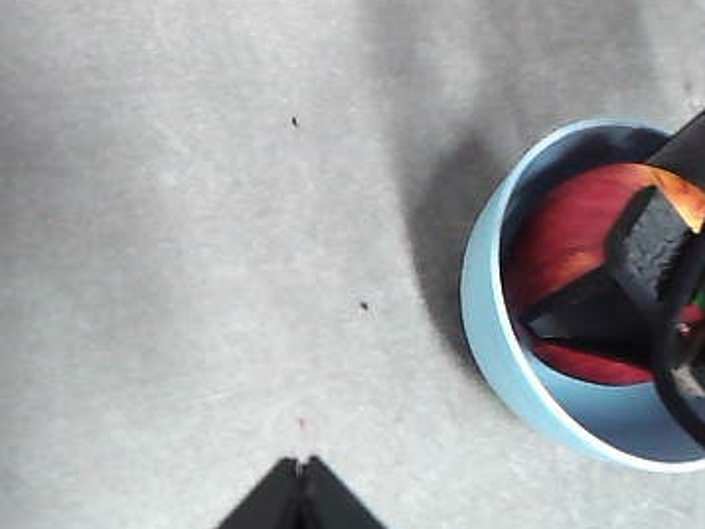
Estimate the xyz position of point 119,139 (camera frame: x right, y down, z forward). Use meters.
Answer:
(-0.079, -0.043, 0.303)

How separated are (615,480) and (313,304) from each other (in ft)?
0.44

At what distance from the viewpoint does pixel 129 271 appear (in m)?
0.29

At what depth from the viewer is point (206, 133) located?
1.036 feet

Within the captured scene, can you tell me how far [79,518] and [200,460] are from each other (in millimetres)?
41

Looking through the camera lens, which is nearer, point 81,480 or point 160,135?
point 81,480

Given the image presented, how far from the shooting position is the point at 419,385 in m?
0.32

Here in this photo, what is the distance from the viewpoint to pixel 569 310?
0.923ft

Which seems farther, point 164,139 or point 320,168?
point 320,168

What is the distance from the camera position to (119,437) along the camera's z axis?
0.28 m

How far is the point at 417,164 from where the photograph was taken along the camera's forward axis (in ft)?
1.14

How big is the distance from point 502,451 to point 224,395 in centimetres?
10.6

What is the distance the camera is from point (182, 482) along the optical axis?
0.28m

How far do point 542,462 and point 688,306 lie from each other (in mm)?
96

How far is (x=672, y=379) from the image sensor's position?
26.5 cm

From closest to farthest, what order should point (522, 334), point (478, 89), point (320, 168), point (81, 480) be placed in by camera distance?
point (81, 480)
point (522, 334)
point (320, 168)
point (478, 89)

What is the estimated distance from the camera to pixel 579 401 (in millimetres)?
326

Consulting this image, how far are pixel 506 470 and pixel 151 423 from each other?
13.1 cm

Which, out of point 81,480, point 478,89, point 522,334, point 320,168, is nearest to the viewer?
point 81,480

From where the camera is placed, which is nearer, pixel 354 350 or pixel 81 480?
pixel 81 480

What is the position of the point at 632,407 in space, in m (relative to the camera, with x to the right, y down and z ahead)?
(0.098, 0.050, 0.318)

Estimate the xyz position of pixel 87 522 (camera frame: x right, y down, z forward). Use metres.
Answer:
(-0.080, 0.078, 0.265)

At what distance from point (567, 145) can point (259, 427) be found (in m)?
0.14
